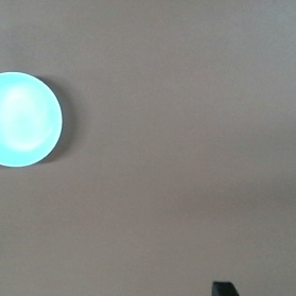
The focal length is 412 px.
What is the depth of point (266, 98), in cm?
55.8
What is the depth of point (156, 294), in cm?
59.6
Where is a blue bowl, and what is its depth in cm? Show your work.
Pixel: (15, 118)
Edge pixels: (14, 72), (14, 166)
Apparent span = 166 − 72 = 94 px
Real span ≈ 12.3 cm
Depth = focal length × real span ÷ apparent span = 412 × 12.3 ÷ 94 = 53.9 cm
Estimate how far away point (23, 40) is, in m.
0.54
